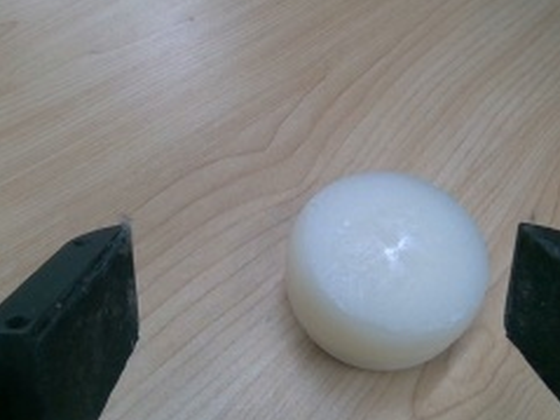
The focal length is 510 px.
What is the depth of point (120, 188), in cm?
21.5
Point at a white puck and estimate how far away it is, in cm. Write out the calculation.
Location: (387, 263)
Endpoints: (287, 271), (488, 271)
Size in pixels = 488 − 287 = 201 px
Real size ≈ 6.3 cm
Distance from the camera = focal length × real size ÷ size in pixels = 510 × 6.3 ÷ 201 = 16.0 cm
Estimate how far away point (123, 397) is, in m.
0.169
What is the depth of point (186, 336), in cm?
18.0
